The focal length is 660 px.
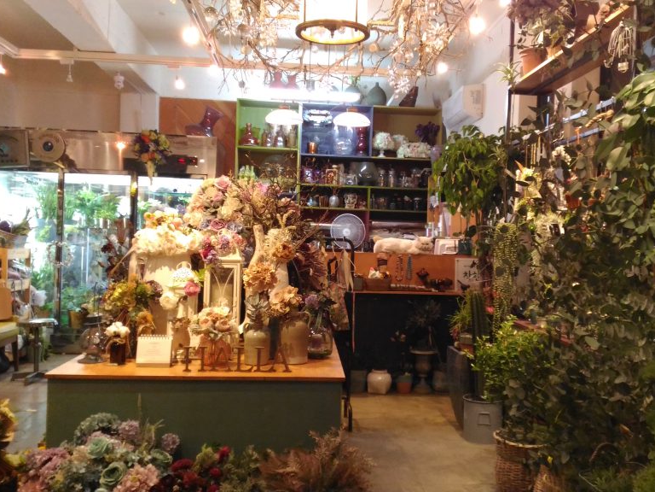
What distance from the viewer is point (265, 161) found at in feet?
27.7

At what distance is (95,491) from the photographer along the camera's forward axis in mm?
2382

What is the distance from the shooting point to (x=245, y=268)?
2985 millimetres

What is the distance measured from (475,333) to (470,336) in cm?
19

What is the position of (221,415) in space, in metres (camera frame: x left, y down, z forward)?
(0.42, 0.68, 2.65)

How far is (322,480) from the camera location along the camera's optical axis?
235 centimetres

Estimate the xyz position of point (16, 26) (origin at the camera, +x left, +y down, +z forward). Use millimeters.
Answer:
(3570, -2527, 7726)

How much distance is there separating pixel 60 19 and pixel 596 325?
560 centimetres

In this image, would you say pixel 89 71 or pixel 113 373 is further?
pixel 89 71

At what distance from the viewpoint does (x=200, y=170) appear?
803 cm

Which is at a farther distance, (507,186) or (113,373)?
(507,186)

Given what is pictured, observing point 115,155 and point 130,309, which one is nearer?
point 130,309

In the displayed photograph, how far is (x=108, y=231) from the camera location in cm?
808

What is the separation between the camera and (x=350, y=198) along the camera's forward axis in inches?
326

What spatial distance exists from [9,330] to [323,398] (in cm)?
473

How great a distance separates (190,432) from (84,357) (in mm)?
605

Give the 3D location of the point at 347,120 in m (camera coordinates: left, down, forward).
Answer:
(-0.21, -1.33, 6.90)

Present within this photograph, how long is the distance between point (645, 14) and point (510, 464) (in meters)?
2.36

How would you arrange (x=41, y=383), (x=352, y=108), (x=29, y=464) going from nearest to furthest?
(x=29, y=464), (x=41, y=383), (x=352, y=108)

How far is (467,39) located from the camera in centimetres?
332

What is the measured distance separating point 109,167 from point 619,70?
6.63 metres

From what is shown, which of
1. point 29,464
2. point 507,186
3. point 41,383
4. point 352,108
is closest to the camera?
point 29,464

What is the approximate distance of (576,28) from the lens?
300 cm
